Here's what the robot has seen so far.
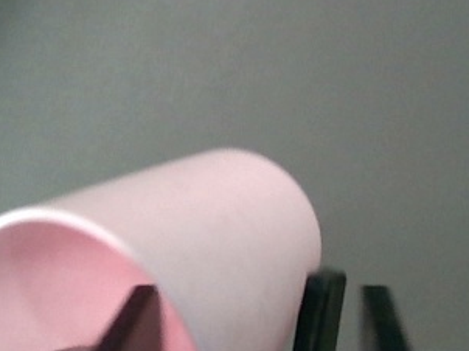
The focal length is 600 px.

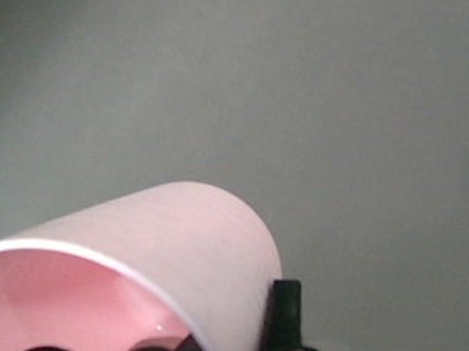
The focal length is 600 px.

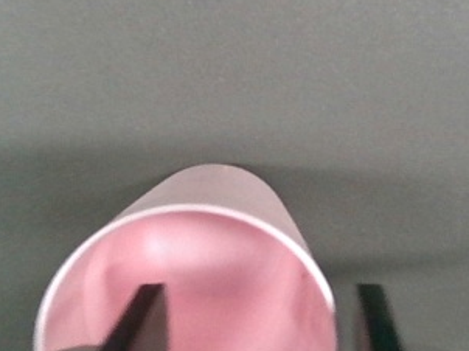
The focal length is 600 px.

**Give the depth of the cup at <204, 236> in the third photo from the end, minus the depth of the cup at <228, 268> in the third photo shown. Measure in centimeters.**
-6.2

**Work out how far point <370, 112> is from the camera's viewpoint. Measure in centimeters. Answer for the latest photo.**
21.9

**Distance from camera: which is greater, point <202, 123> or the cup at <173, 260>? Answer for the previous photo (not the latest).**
point <202, 123>

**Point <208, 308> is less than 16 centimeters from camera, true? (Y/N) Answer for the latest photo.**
N

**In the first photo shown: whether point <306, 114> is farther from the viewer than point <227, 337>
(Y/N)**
Y

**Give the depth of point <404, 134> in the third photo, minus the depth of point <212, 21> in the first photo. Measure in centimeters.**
-34.3

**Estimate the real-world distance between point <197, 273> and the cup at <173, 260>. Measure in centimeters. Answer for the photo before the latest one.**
0.6

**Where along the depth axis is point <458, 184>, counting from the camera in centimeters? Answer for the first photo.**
55.8

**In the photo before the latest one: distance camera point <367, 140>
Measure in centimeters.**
56.3

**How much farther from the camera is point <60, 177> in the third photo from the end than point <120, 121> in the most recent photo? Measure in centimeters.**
47.1

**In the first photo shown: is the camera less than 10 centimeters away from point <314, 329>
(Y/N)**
N

